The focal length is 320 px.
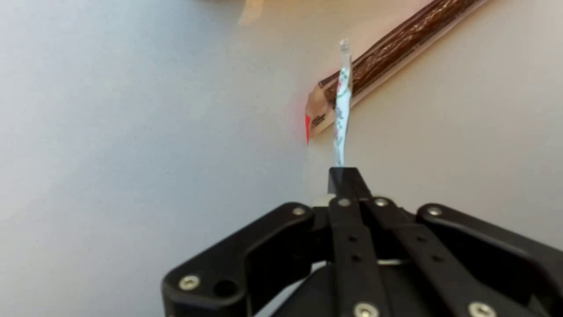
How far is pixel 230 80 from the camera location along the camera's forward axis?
0.754ft

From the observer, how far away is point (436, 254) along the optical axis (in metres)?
0.091

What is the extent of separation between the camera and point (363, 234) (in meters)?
0.101

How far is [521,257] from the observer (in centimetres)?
9.6

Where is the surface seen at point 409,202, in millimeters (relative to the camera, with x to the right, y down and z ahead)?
(112, 38, 285)

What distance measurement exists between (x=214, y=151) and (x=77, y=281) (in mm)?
143

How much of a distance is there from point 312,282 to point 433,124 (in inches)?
8.88

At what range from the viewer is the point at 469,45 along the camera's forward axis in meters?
0.260

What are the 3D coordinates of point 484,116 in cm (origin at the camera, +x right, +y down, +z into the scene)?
(17.3, -3.7, 27.9)

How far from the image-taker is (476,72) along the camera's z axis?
0.877 feet

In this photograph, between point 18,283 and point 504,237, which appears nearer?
point 504,237

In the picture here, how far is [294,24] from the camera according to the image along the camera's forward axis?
22.9cm

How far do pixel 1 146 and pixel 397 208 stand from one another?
0.811ft

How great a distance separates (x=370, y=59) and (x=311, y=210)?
153mm

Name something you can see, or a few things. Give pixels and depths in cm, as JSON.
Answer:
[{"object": "sachet", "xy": [342, 105], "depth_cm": 15.2}, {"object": "stick", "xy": [404, 46], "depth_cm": 23.9}]

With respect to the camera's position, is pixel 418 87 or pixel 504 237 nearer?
pixel 504 237

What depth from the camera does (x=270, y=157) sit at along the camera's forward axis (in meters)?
0.250

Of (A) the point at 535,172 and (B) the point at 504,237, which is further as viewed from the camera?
(A) the point at 535,172
